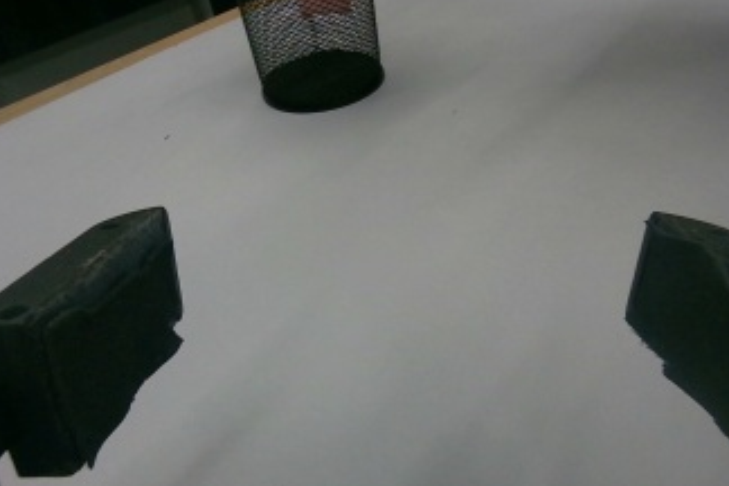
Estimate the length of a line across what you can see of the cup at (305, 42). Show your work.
True span ≈ 7.9 cm
Edges: (252, 49), (377, 33)
Span in the image = √((377 - 252)² + (49 - 33)²) = 126 px
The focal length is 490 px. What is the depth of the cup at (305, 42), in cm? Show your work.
Distance = focal length · true span / span in the image = 490 · 7.9 / 126 = 30.7 cm
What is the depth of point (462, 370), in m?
0.160
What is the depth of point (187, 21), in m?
1.807
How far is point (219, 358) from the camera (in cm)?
17.6
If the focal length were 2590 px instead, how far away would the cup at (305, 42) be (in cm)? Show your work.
Distance = focal length · true span / span in the image = 2590 · 7.9 / 126 = 162.4 cm
